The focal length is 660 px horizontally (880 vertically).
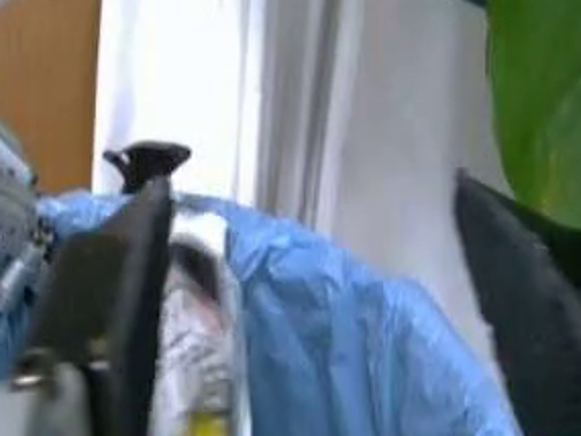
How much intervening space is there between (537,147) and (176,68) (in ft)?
1.657

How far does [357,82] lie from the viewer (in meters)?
0.417

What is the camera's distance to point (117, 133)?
715 millimetres

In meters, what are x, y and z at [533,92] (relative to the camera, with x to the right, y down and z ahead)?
(0.086, -0.034, 0.239)

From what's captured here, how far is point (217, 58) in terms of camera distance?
2.176 feet

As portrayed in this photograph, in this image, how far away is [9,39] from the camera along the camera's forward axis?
774mm

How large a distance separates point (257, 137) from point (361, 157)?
287 millimetres

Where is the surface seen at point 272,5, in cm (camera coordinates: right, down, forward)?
(-1.9, -15.7, 64.4)

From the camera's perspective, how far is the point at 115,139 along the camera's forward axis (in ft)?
2.344

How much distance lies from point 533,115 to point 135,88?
53.5 centimetres

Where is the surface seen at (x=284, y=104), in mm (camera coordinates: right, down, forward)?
(-8, -92, 713)

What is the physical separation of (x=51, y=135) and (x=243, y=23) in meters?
0.350

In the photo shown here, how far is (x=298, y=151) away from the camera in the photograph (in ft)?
2.538

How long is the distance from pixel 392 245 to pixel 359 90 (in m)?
0.076

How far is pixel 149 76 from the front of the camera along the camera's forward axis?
0.697m

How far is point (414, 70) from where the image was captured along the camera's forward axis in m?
0.362

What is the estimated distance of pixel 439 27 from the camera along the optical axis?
1.123 feet
